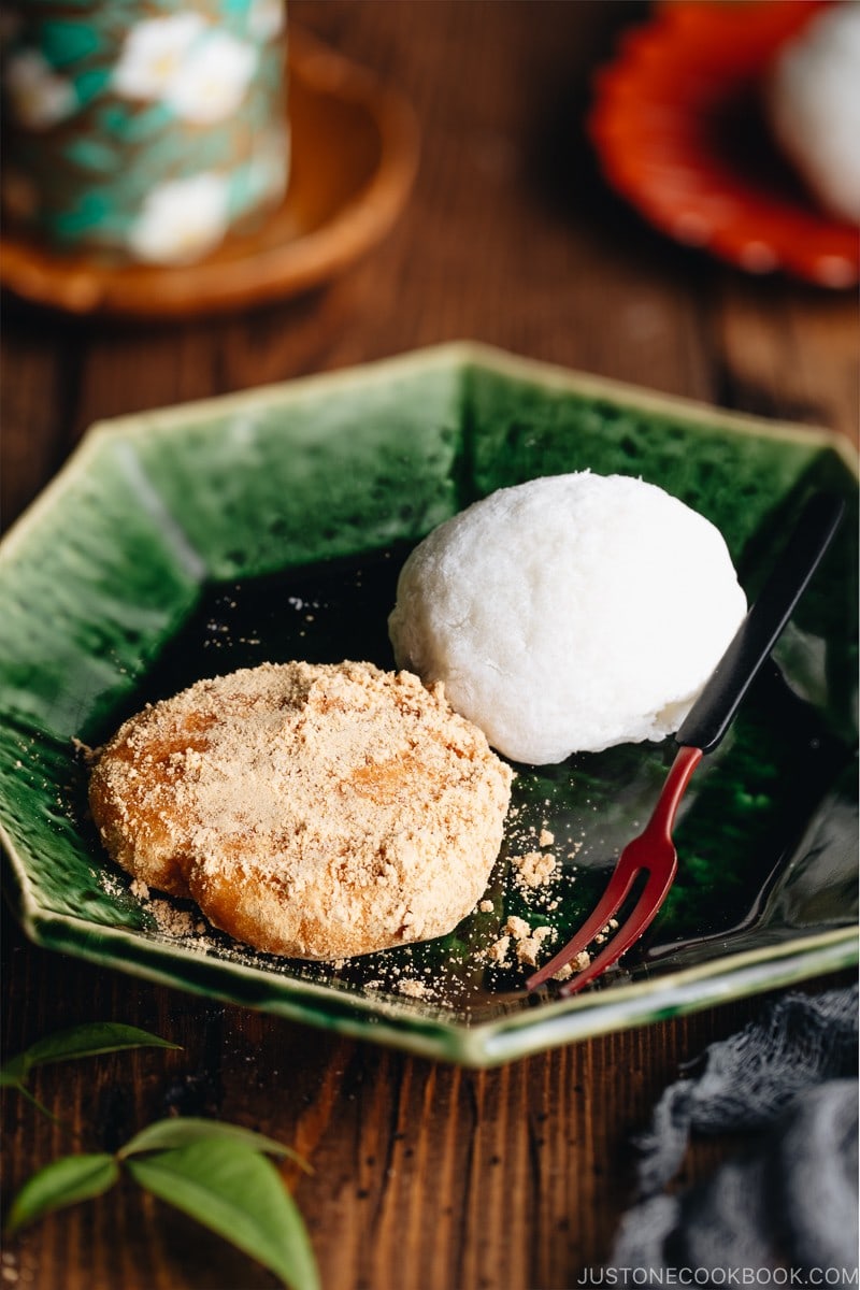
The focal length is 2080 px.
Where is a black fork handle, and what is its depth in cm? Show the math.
Location: (762, 625)
Opposite edges: (692, 746), (832, 496)
Size in pixels = √((832 − 692)² + (746 − 496)²) = 287 px
Physical size ≈ 4.8 cm
Distance = focal length × physical size / size in pixels = 2080 × 4.8 / 287 = 34.8 cm
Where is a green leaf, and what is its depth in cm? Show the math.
Location: (202, 1131)
Opposite edges: (135, 1134), (305, 1162)
Size in pixels = √((305 − 135)² + (1162 − 1134)²) = 172 px
Physical size ≈ 2.4 cm
Distance = focal length × physical size / size in pixels = 2080 × 2.4 / 172 = 29.0 cm
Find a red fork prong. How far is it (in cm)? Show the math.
Location: (627, 930)
Opposite edges: (567, 998), (677, 864)
Size in pixels = √((677 − 567)² + (998 − 864)²) = 173 px
Physical size ≈ 2.6 cm
Distance = focal length × physical size / size in pixels = 2080 × 2.6 / 173 = 31.3 cm
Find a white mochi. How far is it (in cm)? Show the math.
Location: (569, 613)
Opposite edges: (391, 633), (742, 595)
Size in pixels = √((742 − 391)² + (633 − 595)²) = 353 px
Physical size ≈ 5.6 cm
Distance = focal length × physical size / size in pixels = 2080 × 5.6 / 353 = 33.0 cm
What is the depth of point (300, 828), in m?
0.30
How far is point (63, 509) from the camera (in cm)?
36.3
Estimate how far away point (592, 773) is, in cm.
33.9
